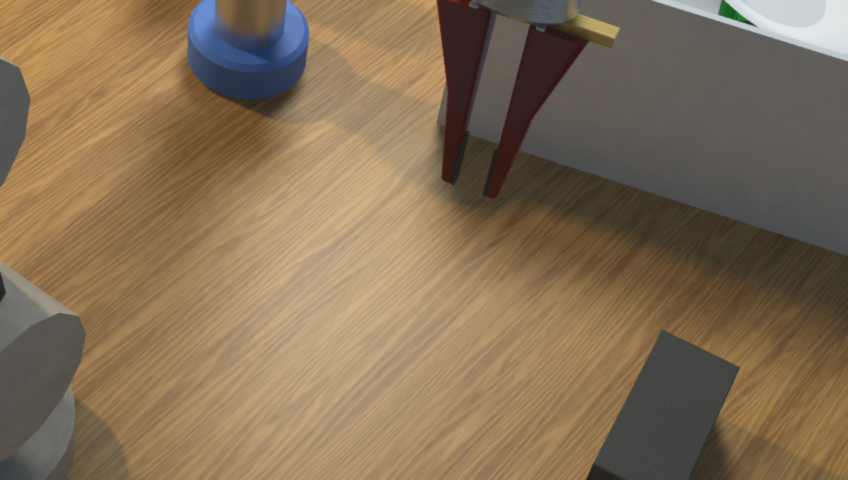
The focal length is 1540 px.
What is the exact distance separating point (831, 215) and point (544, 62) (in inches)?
15.99

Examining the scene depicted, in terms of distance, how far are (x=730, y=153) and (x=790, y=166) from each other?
0.04 m

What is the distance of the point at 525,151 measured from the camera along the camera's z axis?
1.12 meters

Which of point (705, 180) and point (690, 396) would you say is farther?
point (705, 180)

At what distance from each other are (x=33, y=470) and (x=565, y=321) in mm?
362

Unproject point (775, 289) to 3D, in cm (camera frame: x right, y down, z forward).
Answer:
(24.5, 3.5, 107.1)

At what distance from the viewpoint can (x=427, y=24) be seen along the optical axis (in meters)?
1.19

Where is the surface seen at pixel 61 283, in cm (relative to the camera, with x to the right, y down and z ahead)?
(-23.3, 2.8, 98.8)

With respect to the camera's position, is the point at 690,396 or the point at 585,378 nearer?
the point at 690,396

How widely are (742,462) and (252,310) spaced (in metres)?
0.33

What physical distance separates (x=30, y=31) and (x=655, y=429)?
0.54 meters

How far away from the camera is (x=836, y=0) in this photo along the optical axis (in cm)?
115.8

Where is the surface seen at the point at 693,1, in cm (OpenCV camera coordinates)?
(21.9, -19.3, 124.5)

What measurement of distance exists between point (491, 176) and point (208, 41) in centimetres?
36.5

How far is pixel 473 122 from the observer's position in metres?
1.11

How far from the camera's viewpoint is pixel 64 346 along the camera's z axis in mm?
822

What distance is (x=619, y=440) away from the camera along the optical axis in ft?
2.97

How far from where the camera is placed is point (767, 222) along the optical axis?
109.9cm

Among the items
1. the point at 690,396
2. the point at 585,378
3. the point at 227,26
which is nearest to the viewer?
the point at 690,396

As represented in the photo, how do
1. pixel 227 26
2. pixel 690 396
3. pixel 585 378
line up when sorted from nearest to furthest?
pixel 690 396
pixel 585 378
pixel 227 26

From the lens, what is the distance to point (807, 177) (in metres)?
1.06

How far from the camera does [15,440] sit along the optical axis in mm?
833
